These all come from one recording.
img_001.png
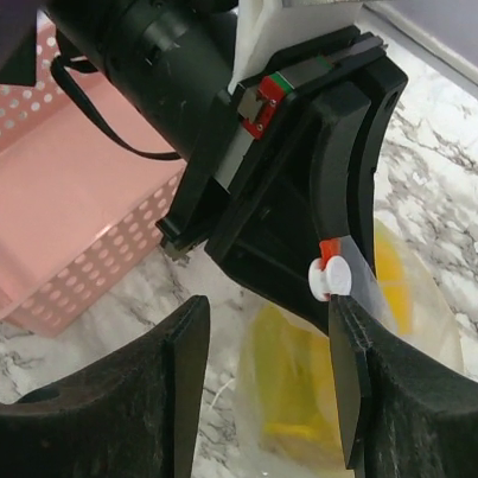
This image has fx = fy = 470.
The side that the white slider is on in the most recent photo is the right.
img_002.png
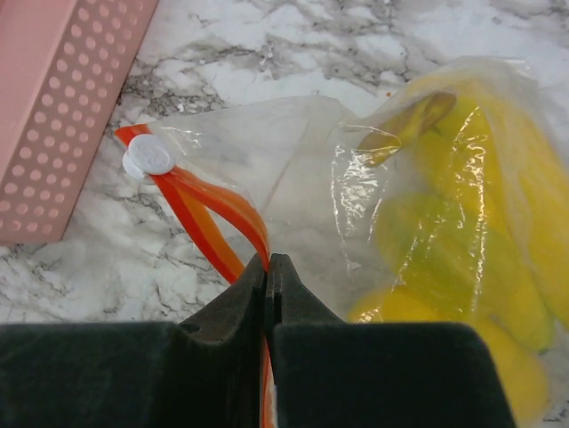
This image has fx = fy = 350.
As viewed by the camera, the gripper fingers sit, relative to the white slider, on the right.
